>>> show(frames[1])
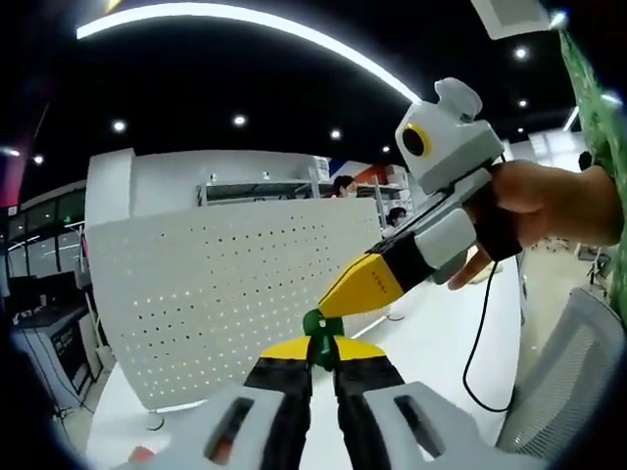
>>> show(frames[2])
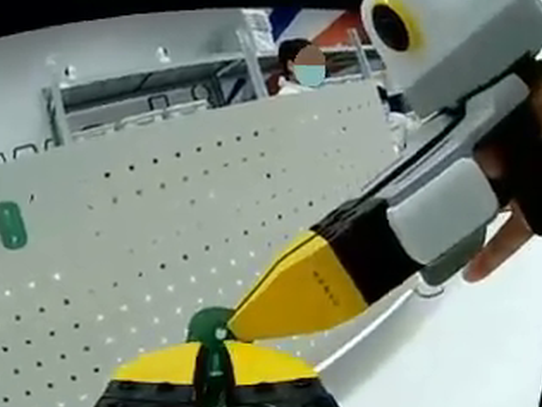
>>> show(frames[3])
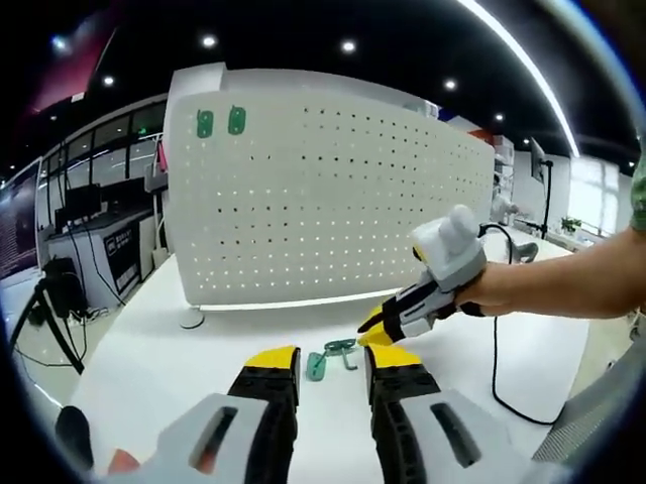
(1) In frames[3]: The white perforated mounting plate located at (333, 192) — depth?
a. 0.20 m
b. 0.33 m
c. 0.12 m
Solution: b
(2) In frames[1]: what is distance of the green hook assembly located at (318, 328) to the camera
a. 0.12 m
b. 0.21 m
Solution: a
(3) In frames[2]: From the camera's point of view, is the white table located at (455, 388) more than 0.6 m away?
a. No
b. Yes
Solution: a
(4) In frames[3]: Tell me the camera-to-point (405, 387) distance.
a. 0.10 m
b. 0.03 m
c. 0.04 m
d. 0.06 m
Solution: d
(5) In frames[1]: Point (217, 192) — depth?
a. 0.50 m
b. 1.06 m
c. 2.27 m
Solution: c
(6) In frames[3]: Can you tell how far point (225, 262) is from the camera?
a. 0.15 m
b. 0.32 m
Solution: b
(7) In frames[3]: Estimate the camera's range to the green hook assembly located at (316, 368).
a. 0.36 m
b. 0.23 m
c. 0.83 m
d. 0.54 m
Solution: b
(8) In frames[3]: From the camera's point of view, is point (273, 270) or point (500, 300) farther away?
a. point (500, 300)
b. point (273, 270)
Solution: b
